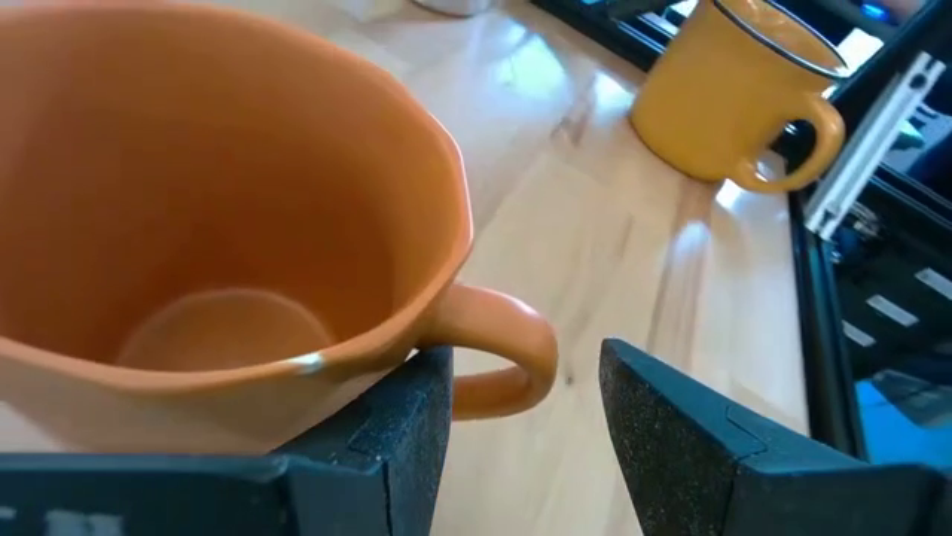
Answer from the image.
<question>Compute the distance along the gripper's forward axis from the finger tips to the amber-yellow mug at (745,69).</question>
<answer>22.1 centimetres</answer>
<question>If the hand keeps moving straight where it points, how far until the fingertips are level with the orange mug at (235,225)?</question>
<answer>4.3 centimetres</answer>
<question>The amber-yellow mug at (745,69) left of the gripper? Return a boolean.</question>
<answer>false</answer>
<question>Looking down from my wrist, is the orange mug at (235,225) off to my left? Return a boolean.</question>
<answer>true</answer>
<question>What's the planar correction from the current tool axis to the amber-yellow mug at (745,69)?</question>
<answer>right: 15.1 centimetres, up: 7.3 centimetres</answer>
